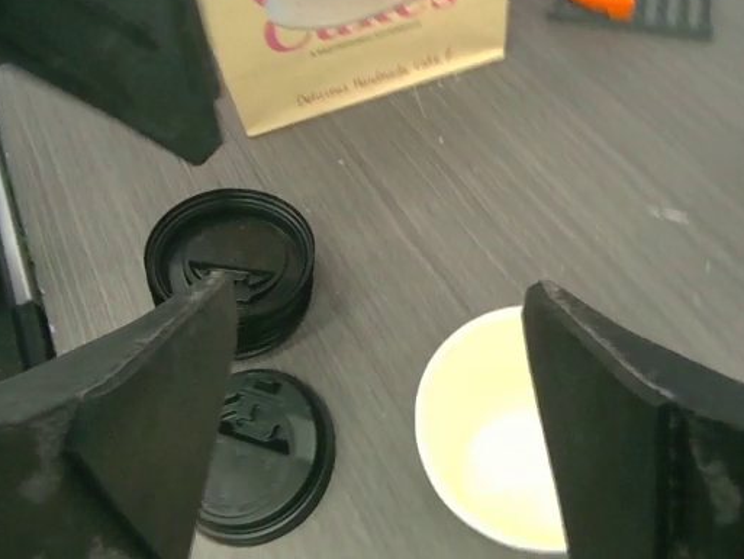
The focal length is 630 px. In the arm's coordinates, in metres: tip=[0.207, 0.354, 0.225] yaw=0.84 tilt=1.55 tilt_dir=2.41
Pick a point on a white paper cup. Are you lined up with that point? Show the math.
White paper cup: pixel (477, 417)
Spot straight below the gripper: (414, 515)
Error right in the picture: about 0.027 m
Error up in the picture: about 0.007 m
Picture right, in the arm's axes = (cos(yaw), sin(yaw)) = (cos(0.84), sin(0.84)) = (0.667, 0.745)
Picture up, in the arm's axes = (-sin(yaw), cos(yaw)) = (-0.745, 0.667)
Move = error right * picture right + error up * picture up = 0.027 * (0.667, 0.745) + 0.007 * (-0.745, 0.667) = (0.013, 0.025) m
New position = tip + move = (0.207, 0.354) + (0.013, 0.025) = (0.220, 0.379) m
Length of the move = sqrt(0.013^2 + 0.025^2) = 0.028 m
Lined up (within 0.02 m)? 0.028 >= 0.02, so no
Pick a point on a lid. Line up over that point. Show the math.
Lid: pixel (234, 231)
Spot straight below the gripper: (414, 515)
Error right in the picture: about -0.100 m
Error up in the picture: about 0.146 m
Picture right, in the arm's axes = (cos(yaw), sin(yaw)) = (cos(0.84), sin(0.84)) = (0.667, 0.745)
Picture up, in the arm's axes = (-sin(yaw), cos(yaw)) = (-0.745, 0.667)
Move = error right * picture right + error up * picture up = -0.100 * (0.667, 0.745) + 0.146 * (-0.745, 0.667) = (-0.175, 0.023) m
New position = tip + move = (0.207, 0.354) + (-0.175, 0.023) = (0.032, 0.377) m
Length of the move = sqrt((-0.175)^2 + 0.023^2) = 0.177 m
Already lined up (within 0.02 m)? 0.177 >= 0.02, so no
